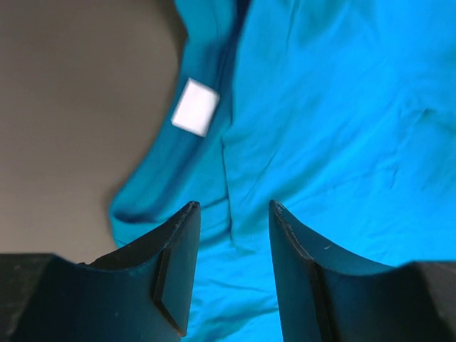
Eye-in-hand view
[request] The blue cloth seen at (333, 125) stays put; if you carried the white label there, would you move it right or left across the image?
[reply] Right.
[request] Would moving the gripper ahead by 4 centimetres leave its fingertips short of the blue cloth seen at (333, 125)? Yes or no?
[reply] Yes.
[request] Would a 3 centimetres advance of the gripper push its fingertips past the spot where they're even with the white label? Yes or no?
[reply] No.
